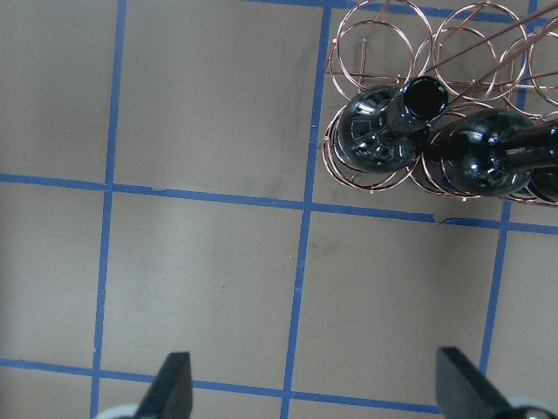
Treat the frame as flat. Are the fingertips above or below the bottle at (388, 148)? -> Below.
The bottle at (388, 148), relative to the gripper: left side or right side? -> Right.
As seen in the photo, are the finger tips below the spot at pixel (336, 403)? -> No.
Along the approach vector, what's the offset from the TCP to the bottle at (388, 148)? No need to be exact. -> ~16 cm.
